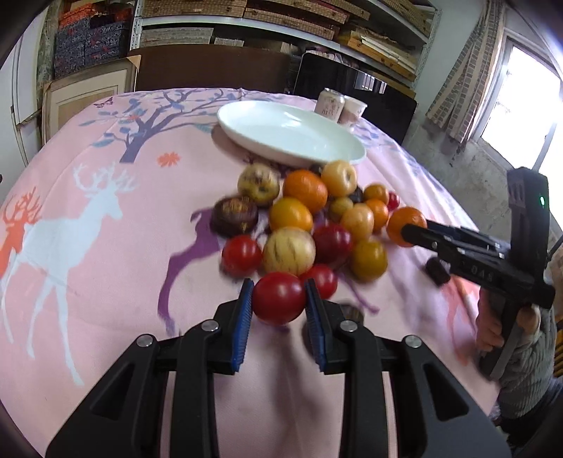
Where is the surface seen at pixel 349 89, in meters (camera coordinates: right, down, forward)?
(0.431, -0.861, 1.049)

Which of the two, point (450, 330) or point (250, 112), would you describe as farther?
point (250, 112)

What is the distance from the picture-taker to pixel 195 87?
35.20 inches

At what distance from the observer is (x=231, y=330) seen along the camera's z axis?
0.076 meters

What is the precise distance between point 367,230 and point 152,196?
220 millimetres

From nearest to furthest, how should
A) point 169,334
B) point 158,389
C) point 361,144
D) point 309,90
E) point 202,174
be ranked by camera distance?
point 158,389, point 169,334, point 202,174, point 361,144, point 309,90

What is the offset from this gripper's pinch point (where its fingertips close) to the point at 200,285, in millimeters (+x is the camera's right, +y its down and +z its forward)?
(-58, 5, 20)

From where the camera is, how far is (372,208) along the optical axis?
0.757 ft

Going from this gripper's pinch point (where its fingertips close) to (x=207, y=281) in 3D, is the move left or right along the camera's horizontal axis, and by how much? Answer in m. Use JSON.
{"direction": "left", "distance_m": 0.053}

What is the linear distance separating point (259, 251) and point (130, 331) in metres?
0.112

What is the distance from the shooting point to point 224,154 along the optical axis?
27.4 cm

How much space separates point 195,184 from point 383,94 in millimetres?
1464

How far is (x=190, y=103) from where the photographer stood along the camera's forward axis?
388mm

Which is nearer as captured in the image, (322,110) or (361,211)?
(361,211)

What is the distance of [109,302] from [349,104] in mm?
595

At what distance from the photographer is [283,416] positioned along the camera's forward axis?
0.325ft

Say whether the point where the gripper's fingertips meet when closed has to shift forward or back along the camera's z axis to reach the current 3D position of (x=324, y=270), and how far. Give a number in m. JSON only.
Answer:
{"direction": "forward", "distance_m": 0.027}

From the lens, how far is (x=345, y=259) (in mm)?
181

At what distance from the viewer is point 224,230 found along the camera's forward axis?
18.0 cm

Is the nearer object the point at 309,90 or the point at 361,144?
the point at 361,144

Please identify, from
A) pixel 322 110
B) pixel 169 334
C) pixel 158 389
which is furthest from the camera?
pixel 322 110

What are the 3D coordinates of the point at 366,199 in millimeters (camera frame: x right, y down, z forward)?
(112, -41, 257)

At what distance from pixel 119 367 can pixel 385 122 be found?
5.518 ft

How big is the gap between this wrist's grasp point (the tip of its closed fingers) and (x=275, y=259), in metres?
0.026

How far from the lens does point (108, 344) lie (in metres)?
0.097

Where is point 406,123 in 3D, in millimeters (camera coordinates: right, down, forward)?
(985, -832, 1299)

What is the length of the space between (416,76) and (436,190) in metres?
1.493
